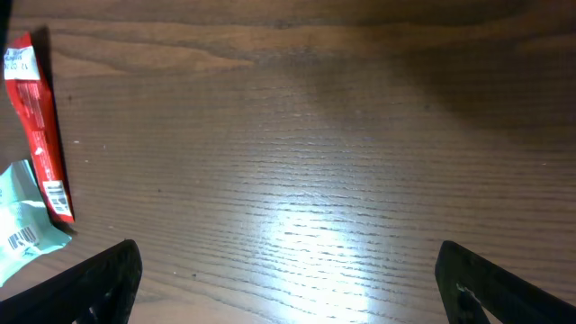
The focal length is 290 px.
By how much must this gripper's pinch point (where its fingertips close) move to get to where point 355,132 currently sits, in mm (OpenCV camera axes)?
(42, -51, 76)

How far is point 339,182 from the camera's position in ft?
0.59

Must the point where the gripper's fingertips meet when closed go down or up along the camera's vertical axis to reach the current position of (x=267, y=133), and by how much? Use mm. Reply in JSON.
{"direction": "up", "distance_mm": 52}

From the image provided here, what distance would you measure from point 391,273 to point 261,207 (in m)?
0.09

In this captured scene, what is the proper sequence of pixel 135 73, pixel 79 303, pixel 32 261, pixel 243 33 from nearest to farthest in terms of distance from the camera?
1. pixel 79 303
2. pixel 243 33
3. pixel 135 73
4. pixel 32 261

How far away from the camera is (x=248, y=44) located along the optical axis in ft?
0.60

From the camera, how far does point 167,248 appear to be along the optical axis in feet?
0.75

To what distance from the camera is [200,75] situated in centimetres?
19.5

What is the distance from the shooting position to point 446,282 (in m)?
0.09

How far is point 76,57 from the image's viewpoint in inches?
8.83

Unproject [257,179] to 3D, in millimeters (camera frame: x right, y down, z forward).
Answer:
(-18, 13, 195)

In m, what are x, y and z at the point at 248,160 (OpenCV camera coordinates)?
(-0.024, 0.000, 0.195)

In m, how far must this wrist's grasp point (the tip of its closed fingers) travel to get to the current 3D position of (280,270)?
0.12

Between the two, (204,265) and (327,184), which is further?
(204,265)

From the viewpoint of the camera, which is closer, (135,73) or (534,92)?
(534,92)

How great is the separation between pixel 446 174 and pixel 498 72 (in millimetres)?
57

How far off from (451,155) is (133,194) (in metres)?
0.22

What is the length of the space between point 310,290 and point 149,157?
15.1cm

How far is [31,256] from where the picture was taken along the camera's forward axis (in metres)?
0.25

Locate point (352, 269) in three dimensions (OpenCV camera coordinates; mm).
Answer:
(43, 69, 186)

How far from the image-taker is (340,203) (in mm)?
181

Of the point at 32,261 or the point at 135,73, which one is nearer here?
the point at 135,73

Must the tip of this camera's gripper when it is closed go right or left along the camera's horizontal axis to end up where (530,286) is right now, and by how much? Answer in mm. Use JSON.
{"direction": "right", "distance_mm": 55}

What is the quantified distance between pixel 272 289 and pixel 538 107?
0.19 meters

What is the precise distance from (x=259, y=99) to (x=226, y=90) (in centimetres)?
2.4

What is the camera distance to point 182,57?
0.20 meters

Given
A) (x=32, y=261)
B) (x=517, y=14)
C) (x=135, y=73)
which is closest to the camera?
(x=517, y=14)
